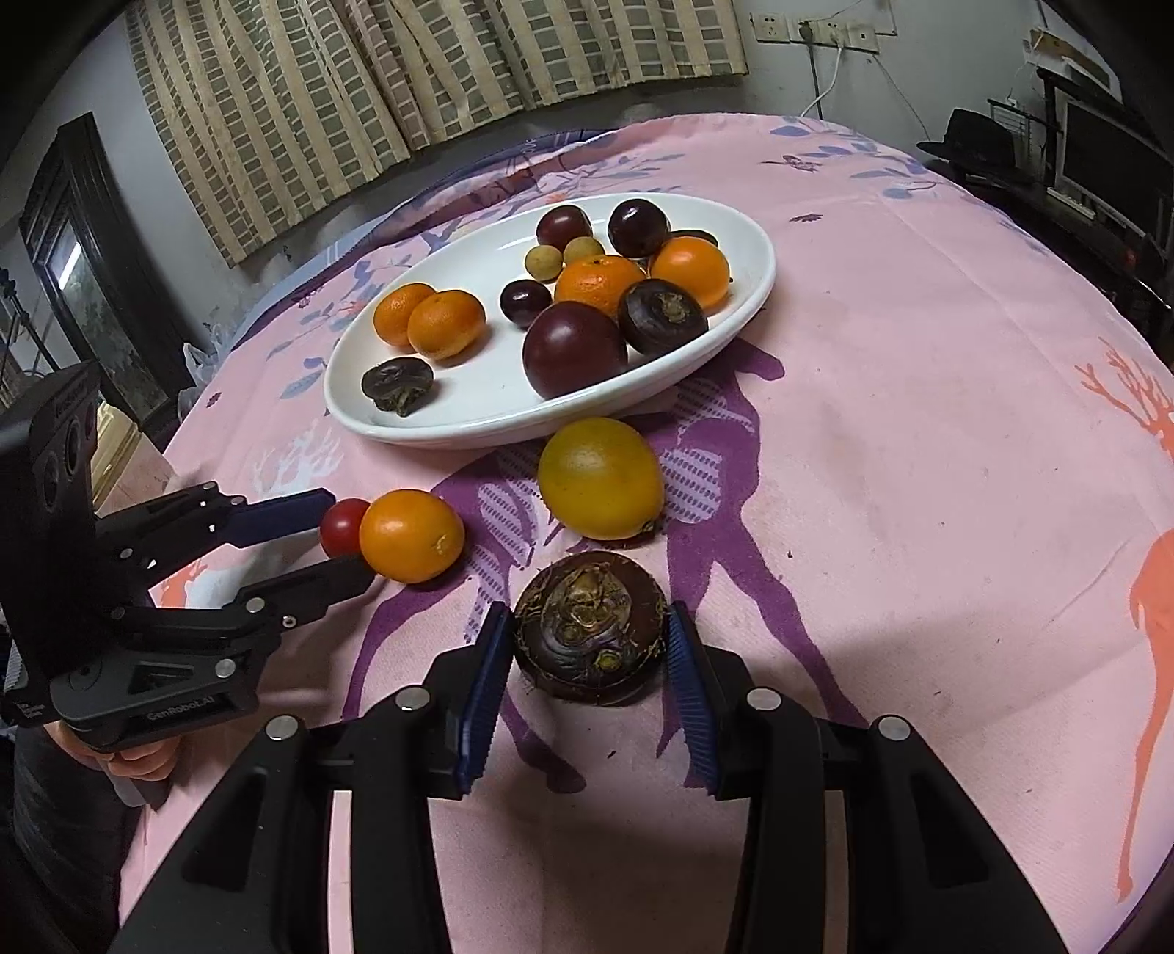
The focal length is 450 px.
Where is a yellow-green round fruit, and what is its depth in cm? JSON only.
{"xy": [601, 481], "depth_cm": 13.0}
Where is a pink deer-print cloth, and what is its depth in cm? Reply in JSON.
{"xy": [919, 511], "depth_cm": 12.0}
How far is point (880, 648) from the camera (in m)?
0.102
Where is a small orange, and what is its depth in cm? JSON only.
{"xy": [393, 312], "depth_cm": 23.0}
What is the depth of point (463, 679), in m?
0.084
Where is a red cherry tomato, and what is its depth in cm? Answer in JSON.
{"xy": [340, 521], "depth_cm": 15.7}
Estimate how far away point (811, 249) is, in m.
0.223
